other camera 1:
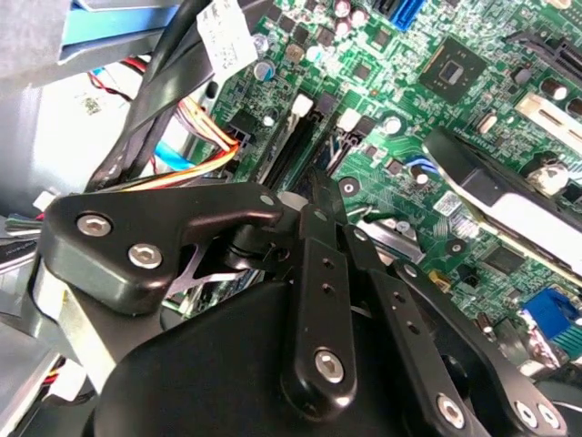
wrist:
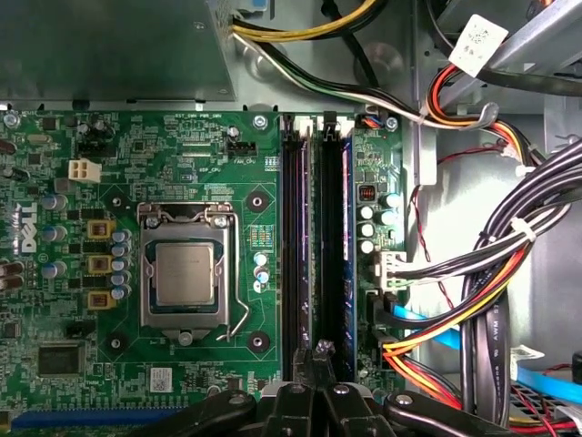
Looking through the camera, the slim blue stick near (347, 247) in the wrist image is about 17.7 centimeters away.
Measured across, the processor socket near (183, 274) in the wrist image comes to 2.9 centimeters.
